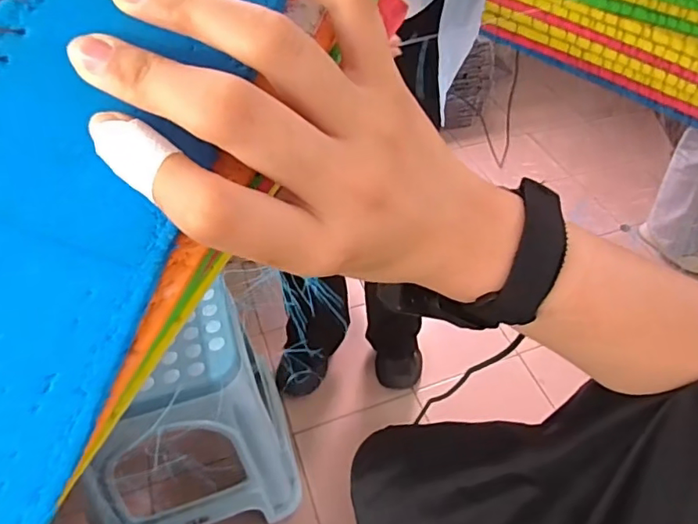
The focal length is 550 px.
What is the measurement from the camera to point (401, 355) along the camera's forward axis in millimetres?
1380

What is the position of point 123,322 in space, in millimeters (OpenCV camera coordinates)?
(-65, 17, 169)

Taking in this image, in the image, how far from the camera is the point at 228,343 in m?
0.928

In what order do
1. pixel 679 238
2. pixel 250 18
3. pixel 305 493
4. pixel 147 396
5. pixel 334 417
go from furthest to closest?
1. pixel 679 238
2. pixel 334 417
3. pixel 305 493
4. pixel 147 396
5. pixel 250 18

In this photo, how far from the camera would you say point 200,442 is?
1.270m

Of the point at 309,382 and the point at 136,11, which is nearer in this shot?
the point at 136,11

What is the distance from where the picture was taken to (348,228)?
0.182 m

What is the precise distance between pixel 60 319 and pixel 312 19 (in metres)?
0.125

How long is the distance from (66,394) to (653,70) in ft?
2.264

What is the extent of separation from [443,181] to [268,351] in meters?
1.328

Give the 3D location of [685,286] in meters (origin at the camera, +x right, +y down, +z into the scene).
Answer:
(0.172, 0.013, 0.264)

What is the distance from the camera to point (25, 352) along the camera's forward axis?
0.164 meters

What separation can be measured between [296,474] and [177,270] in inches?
45.09

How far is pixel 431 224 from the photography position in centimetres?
21.9

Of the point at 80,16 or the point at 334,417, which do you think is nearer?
the point at 80,16

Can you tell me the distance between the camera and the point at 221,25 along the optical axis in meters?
0.157

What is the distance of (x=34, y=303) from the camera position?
16.5cm

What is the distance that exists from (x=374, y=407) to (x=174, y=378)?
0.617 meters

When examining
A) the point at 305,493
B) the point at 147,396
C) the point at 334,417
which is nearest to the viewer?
the point at 147,396

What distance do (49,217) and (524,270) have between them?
0.583ft

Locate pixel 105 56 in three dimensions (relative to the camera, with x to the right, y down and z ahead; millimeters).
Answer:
(-69, -59, 162)

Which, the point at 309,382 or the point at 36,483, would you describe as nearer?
the point at 36,483

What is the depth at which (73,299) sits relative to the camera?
16.6 centimetres
